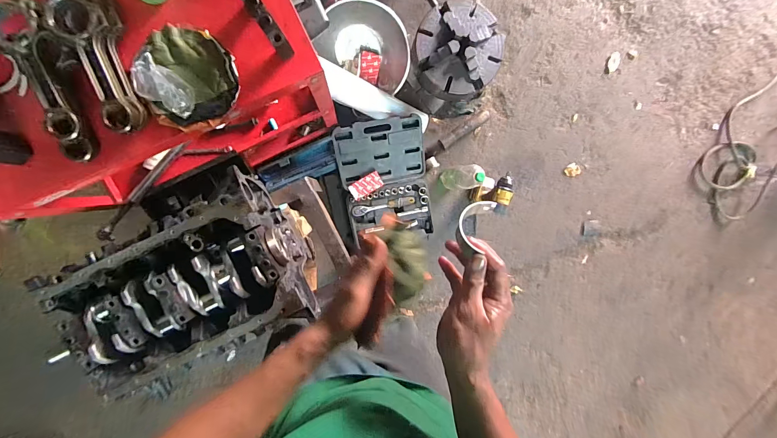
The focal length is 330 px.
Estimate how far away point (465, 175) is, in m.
1.175
